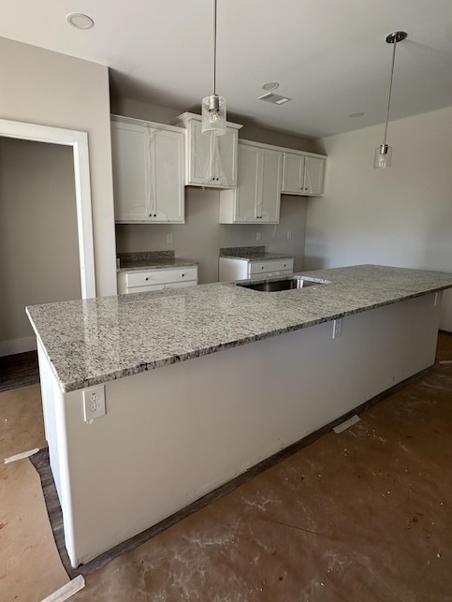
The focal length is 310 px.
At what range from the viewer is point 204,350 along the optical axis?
1.19m

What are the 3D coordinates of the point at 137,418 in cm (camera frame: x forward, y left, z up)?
(132, 37, -48)

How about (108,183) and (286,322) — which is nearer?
(286,322)

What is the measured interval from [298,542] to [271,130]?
4845 mm

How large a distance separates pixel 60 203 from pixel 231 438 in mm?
3036

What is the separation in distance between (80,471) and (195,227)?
341cm

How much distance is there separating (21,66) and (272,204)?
130 inches

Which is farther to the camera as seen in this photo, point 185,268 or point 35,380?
point 185,268

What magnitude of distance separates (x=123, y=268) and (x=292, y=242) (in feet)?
10.8

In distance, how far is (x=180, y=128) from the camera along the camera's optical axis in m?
3.38

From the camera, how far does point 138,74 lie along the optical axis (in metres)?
2.72

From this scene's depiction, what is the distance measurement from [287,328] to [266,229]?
12.7 ft

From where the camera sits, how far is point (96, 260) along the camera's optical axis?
2842 mm

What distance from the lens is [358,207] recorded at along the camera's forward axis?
192 inches

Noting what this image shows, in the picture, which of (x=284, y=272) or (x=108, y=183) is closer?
(x=108, y=183)

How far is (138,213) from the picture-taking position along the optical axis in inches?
129

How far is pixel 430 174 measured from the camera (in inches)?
160

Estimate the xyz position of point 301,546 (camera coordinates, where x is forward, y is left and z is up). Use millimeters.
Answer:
(1496, -321, -1056)

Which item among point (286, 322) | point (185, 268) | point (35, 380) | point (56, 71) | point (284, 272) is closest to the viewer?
point (286, 322)

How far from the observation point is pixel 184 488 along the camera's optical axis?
5.19 ft

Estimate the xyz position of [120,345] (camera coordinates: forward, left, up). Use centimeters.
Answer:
(121, 42, -16)

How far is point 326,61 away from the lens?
2.61m

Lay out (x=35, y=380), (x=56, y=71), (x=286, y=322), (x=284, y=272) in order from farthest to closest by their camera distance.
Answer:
(x=284, y=272), (x=35, y=380), (x=56, y=71), (x=286, y=322)
